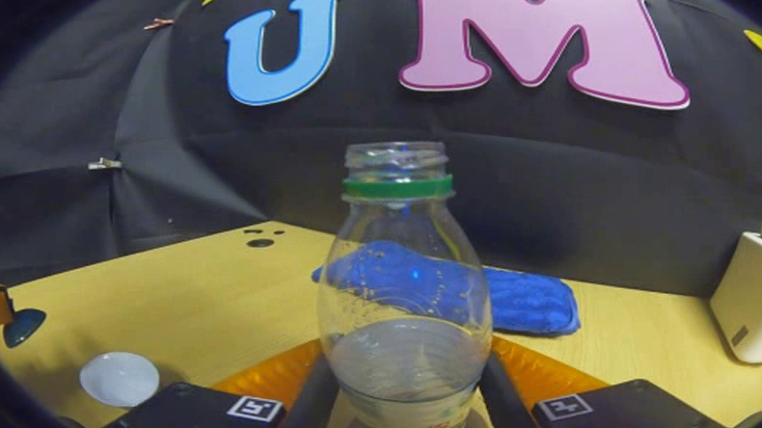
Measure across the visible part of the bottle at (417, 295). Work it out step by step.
Actual size ≈ 5.6 cm
Endpoints: (318, 301), (487, 291)
Apparent size = √((487 - 318)² + (301 - 291)²) = 169 px
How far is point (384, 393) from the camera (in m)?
0.100
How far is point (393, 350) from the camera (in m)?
0.096
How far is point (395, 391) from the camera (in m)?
0.099
